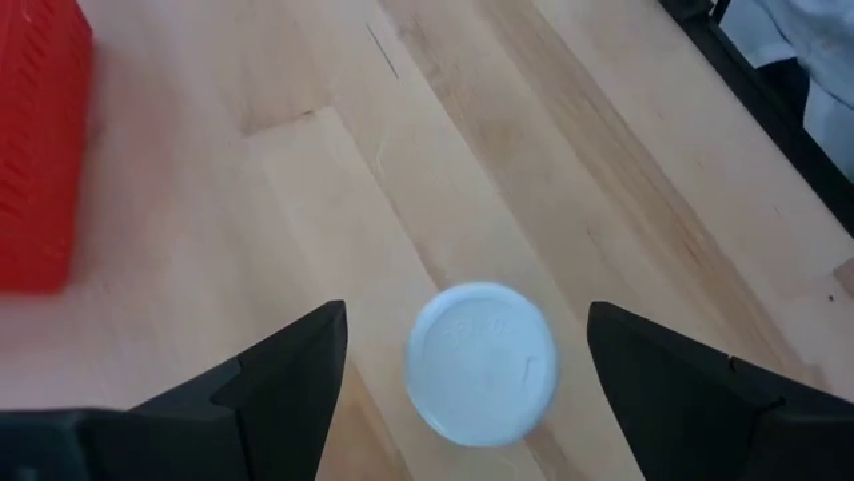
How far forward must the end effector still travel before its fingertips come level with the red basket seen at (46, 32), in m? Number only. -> 0.080
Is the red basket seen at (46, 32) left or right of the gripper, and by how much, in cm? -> 15.4 to the left
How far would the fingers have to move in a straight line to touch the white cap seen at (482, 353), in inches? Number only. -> 0.3
